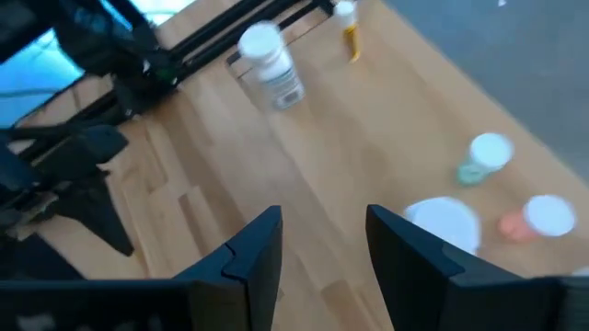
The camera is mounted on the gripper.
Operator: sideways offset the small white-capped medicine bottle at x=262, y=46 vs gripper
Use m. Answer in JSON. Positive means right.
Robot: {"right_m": -0.046}
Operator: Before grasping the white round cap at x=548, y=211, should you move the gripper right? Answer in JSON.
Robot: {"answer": true}
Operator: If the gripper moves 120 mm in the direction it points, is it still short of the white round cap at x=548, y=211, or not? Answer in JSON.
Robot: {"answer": false}
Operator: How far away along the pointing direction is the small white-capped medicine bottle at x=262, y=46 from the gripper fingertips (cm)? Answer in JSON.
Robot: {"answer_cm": 19.4}
